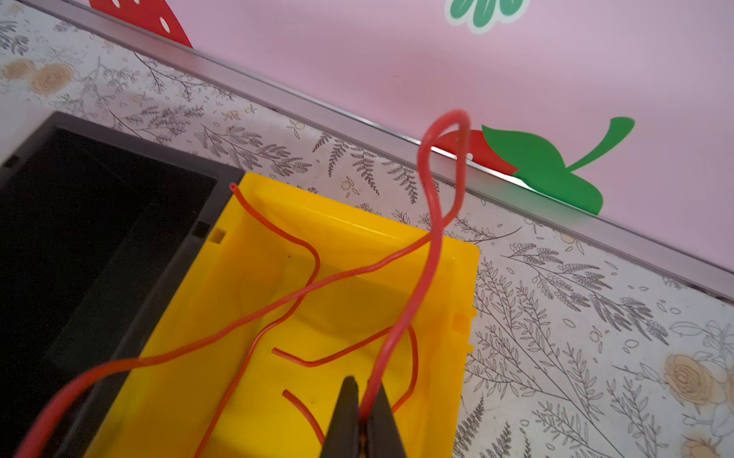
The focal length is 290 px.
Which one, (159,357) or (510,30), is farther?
(510,30)

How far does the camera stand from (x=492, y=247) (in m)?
0.215

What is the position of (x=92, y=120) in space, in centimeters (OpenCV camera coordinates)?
(-25.2, -9.3, 26.0)

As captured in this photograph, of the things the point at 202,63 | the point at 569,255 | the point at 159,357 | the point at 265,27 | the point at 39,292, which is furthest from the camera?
the point at 202,63

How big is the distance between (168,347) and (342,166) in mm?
170

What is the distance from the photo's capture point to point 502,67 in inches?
7.53

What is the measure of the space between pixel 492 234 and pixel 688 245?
158 mm

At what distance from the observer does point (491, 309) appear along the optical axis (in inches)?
7.78

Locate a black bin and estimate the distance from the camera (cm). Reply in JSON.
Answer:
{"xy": [136, 151], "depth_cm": 15.1}

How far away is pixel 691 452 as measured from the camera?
0.167 m

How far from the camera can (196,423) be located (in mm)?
143

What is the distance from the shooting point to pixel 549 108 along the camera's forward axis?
0.197 meters

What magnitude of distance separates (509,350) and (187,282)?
7.46 inches

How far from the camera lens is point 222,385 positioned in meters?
0.160

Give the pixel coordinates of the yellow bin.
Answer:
[357,209]

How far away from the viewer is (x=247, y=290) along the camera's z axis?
0.156m

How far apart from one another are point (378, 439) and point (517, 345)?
0.517 feet

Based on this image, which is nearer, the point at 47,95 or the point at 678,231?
the point at 678,231

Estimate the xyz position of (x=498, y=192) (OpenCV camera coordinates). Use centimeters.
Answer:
(11.3, -2.9, 24.8)
